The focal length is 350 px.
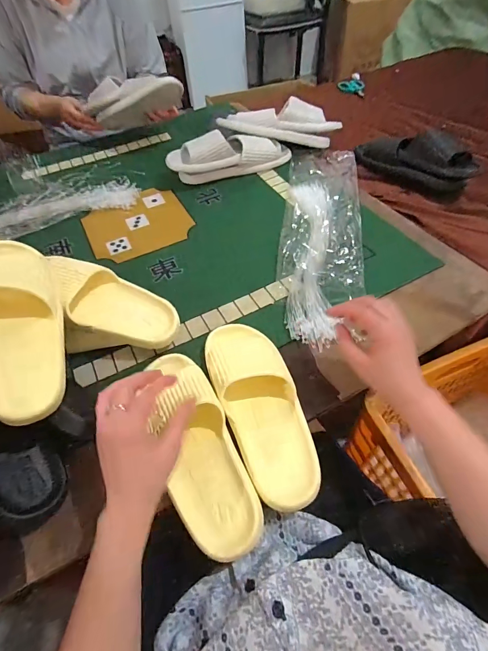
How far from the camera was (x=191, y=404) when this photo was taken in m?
0.363

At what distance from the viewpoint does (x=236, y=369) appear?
1.452ft

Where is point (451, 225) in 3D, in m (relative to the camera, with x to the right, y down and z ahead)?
(0.406, -0.196, 0.679)

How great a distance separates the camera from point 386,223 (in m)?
0.671

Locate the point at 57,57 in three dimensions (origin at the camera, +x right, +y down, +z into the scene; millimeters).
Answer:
(-553, -796, 1028)

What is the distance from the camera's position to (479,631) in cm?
24.6

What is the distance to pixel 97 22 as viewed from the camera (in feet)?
3.316

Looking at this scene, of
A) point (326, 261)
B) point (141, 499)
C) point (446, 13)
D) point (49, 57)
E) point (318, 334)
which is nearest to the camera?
point (141, 499)

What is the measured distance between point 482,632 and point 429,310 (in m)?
0.408

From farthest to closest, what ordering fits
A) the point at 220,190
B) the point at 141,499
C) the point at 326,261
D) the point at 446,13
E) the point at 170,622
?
the point at 446,13, the point at 220,190, the point at 326,261, the point at 170,622, the point at 141,499

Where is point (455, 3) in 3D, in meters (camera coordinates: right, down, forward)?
(0.937, -1.425, 1.532)

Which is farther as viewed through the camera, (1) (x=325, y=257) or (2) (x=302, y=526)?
(1) (x=325, y=257)

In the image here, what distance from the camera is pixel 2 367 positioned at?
379mm

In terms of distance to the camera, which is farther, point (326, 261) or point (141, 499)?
point (326, 261)

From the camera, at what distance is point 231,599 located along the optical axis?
37.0cm

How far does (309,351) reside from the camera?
20.53 inches

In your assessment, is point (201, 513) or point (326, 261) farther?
point (326, 261)

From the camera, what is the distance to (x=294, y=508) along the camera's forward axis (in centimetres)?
39.2

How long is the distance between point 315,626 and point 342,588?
0.125ft

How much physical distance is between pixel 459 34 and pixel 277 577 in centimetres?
223.5

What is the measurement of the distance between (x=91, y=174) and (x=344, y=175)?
594mm

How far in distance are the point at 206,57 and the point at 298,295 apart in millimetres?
2522

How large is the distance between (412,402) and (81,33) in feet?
4.274
